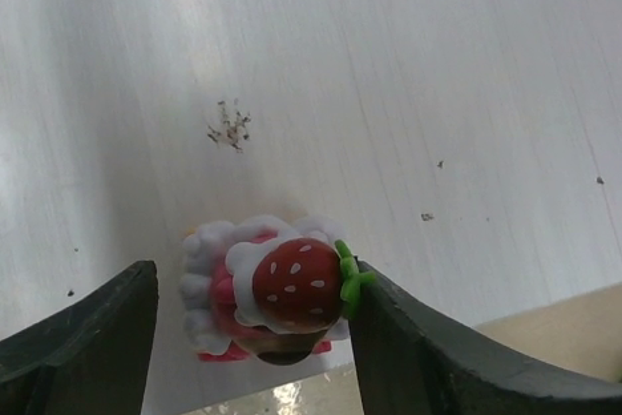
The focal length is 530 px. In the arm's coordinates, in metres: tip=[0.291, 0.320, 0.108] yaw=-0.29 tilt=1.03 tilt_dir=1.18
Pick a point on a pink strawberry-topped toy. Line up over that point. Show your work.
Pink strawberry-topped toy: at (269, 286)
Going straight down, the gripper lands at: (250, 271)
Gap right in the picture ≈ 0.000 m
Gap up in the picture ≈ -0.004 m
Picture right, in the arm's axes = (cos(yaw), sin(yaw)) = (cos(-0.29), sin(-0.29)) = (0.958, -0.286)
Picture up, in the arm's axes = (-sin(yaw), cos(yaw)) = (0.286, 0.958)
Move = gap right · picture right + gap up · picture up = 0.000 · (0.958, -0.286) + (-0.004) · (0.286, 0.958) = (-0.001, -0.004) m
New position = tip + move = (0.291, 0.320) + (-0.001, -0.004) = (0.290, 0.316) m
Distance to move = √((-0.001)² + (-0.004)²) = 0.004 m
Lined up before the move (within 0.02 m)? 0.004 < 0.02, so yes
